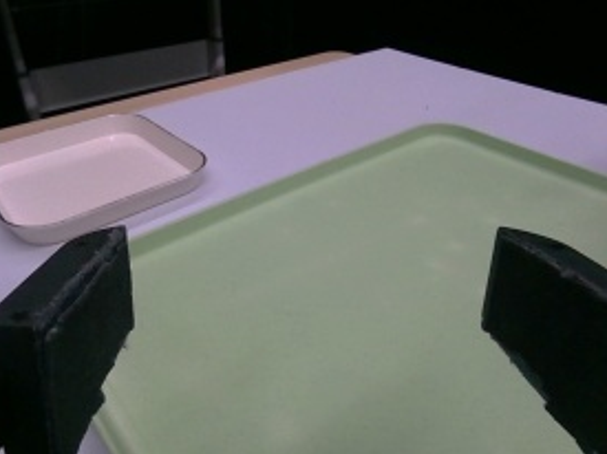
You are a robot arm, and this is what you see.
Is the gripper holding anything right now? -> No, the gripper's jaws are apart with nothing between them.
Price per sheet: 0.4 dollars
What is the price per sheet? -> 0.4 dollars
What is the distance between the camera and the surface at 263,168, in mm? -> 403 millimeters
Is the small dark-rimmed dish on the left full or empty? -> The part of the dish that can be seen is empty.
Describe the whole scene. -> A large green tray with a raised rim lies on a pale, white-looking table, with a smaller whitish dish with a dark rim to its left. Two dark gripper fingers come in from the left and right edges. The background is mostly dark, with part of a metal frame or shelf at the upper left.
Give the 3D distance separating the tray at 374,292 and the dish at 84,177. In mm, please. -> 256 millimeters
